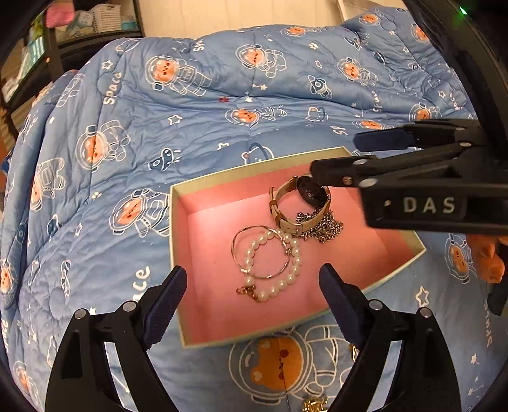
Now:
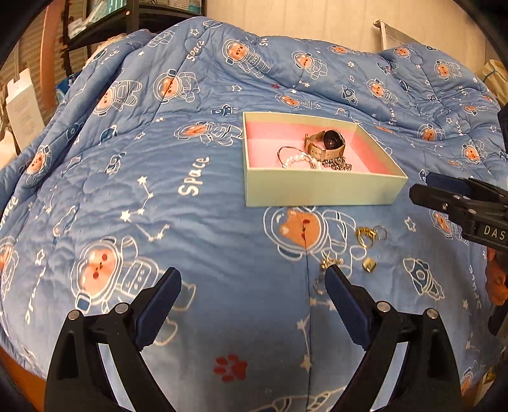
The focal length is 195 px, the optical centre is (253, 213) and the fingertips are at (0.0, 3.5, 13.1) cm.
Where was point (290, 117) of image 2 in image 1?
[242, 171]
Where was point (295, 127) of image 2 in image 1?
[253, 181]
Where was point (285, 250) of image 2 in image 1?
[260, 398]
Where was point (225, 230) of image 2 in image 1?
[189, 385]
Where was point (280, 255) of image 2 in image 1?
[255, 403]
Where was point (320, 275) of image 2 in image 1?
out of view
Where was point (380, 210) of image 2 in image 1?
[389, 288]
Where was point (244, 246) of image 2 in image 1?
[214, 400]
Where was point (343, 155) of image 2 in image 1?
[329, 211]
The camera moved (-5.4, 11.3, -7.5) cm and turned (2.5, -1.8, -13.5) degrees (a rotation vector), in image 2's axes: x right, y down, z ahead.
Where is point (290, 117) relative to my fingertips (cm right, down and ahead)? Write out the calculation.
Same point in image 1: (242, 171)
Lens distortion: too large to triangulate
Depth by eye ≈ 27.1 cm
Right of the camera ≈ 5.7 cm
Down from the camera ≈ -14.8 cm
From the fingertips = (right, down, depth) - fingertips = (5.7, -14.8, 27.1) - (0.0, 3.5, 13.1) = (5.7, -18.3, 14.0) cm
Would closing now pinch that exact spot? no
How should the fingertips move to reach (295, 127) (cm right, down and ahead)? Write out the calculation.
Same point in image 1: (253, 181)
Lens distortion: too large to triangulate
Depth by eye ≈ 28.5 cm
Right of the camera ≈ 6.6 cm
Down from the camera ≈ -13.8 cm
From the fingertips = (right, down, depth) - fingertips = (6.6, -13.8, 28.5) - (0.0, 3.5, 13.1) = (6.6, -17.3, 15.4) cm
Would closing now pinch that exact spot? no
